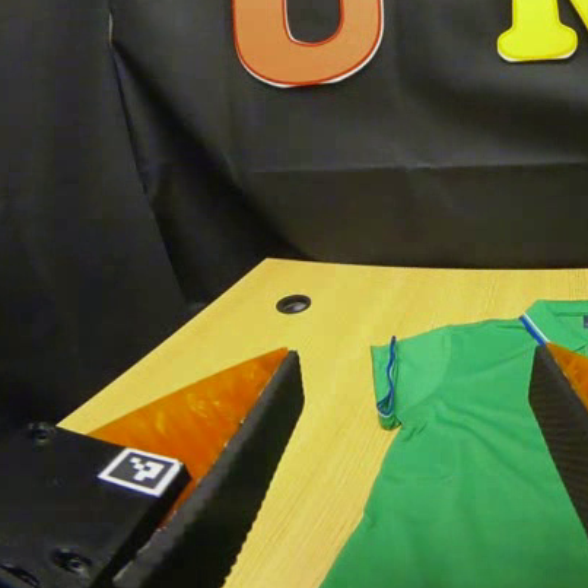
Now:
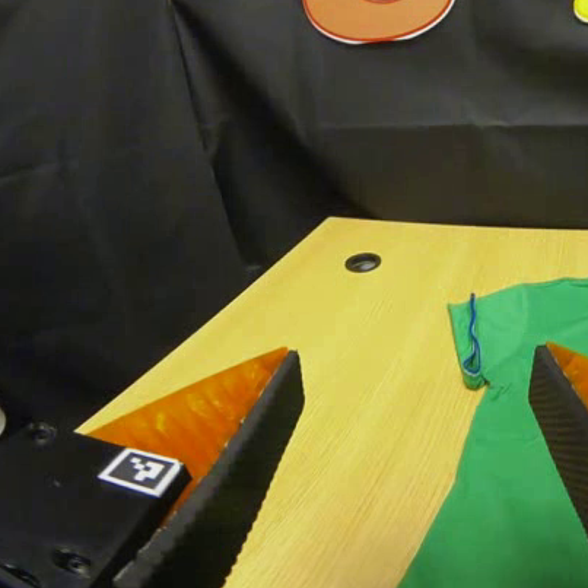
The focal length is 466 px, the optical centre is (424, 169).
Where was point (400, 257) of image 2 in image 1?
[330, 299]
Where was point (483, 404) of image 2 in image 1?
[396, 444]
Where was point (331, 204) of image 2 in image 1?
[267, 246]
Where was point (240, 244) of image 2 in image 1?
[181, 282]
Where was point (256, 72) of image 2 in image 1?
[191, 113]
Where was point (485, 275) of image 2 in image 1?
[410, 316]
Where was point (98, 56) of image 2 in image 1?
[42, 95]
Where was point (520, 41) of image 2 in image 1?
[445, 81]
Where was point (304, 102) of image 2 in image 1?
[237, 144]
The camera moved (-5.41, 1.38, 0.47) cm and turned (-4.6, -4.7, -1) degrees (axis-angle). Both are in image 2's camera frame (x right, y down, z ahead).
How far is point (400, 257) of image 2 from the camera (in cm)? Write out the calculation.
Match in image 1: (330, 299)
Lens distortion: too large to triangulate
Estimated depth ~ 67.5 cm
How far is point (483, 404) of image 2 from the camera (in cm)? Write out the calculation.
Match in image 1: (396, 444)
Lens distortion: too large to triangulate
Estimated depth ~ 37.6 cm
